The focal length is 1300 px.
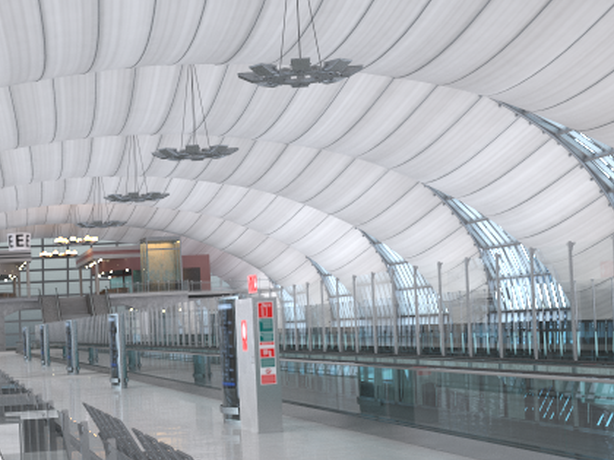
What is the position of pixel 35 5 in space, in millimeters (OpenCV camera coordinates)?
(-9090, -7542, 43358)

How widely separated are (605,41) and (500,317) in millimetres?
35008

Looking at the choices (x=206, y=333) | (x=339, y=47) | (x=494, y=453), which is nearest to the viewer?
(x=494, y=453)

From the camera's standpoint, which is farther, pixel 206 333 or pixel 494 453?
pixel 206 333

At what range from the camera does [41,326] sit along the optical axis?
56.8 metres

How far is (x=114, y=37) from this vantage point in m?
46.7

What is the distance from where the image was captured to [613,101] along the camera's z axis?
52.5 meters

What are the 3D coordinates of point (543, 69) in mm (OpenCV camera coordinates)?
(8964, -6107, 51431)

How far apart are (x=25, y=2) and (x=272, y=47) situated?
35.2 ft

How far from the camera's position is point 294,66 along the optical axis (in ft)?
132

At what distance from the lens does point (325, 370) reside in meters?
18.6

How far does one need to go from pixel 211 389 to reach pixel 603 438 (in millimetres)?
15802

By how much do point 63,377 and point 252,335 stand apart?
25556mm

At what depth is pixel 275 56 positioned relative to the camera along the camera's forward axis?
51.6 metres

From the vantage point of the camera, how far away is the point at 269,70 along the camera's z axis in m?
40.7

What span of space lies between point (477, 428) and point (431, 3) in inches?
1407

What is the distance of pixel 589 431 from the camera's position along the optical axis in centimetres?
1111

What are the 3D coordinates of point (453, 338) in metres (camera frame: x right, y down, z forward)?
(1.99, 1.49, 17.95)

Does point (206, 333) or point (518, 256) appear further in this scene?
point (206, 333)

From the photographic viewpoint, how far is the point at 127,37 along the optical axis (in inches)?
1849

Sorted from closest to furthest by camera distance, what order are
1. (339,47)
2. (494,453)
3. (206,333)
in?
1. (494,453)
2. (206,333)
3. (339,47)

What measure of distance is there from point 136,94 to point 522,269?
49.3m

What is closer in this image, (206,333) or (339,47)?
(206,333)
